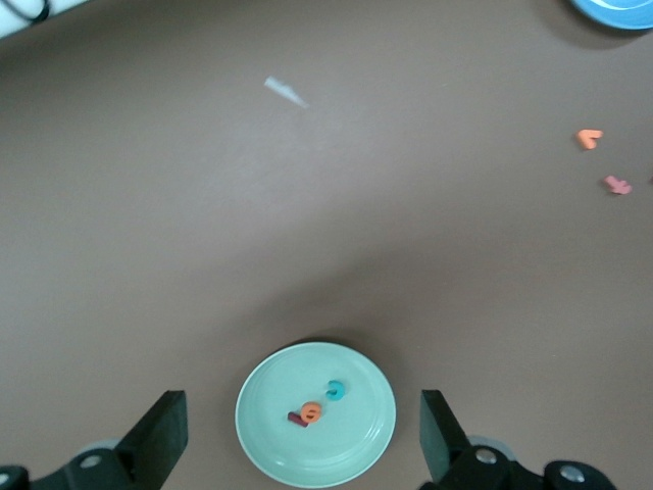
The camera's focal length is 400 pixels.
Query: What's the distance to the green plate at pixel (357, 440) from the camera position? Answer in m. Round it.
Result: 0.51m.
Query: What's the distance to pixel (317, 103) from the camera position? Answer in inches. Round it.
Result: 18in.
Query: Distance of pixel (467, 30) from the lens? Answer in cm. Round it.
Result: 44cm.
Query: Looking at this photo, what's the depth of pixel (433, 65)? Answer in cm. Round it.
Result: 45cm.
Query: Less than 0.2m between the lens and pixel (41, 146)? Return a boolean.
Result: False
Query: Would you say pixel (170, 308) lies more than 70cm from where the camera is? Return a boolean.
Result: False
